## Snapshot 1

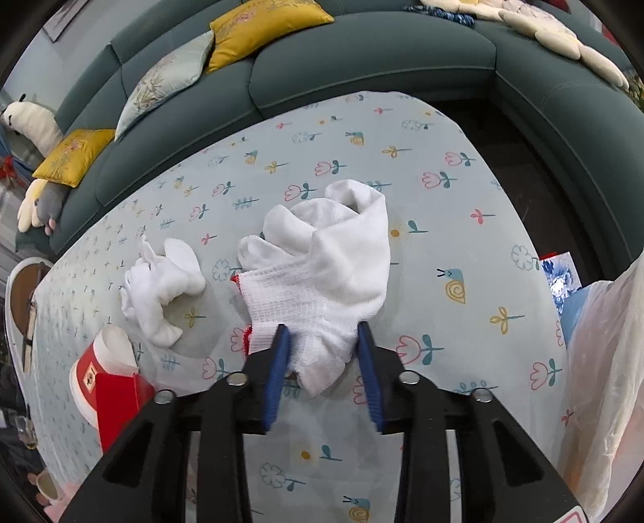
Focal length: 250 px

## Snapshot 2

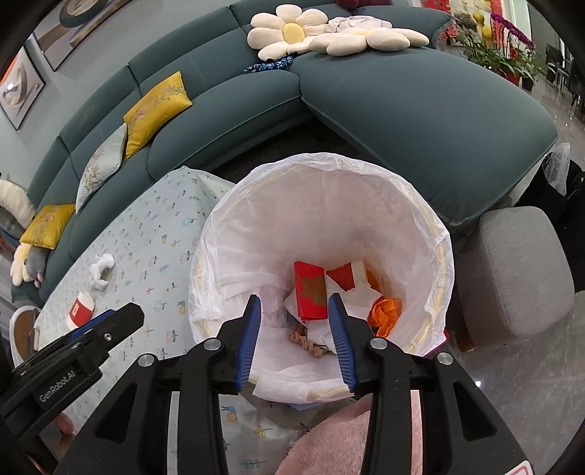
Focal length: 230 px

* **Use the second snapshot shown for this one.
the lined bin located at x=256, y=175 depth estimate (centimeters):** 26.2
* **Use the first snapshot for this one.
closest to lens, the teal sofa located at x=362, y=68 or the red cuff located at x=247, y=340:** red cuff
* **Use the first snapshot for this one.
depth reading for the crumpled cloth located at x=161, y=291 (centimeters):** 12.8
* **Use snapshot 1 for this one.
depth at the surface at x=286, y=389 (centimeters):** 12.2
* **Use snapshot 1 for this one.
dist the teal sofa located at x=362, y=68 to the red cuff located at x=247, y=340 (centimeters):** 61.5
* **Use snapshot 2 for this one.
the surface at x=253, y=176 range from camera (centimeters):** 26.2
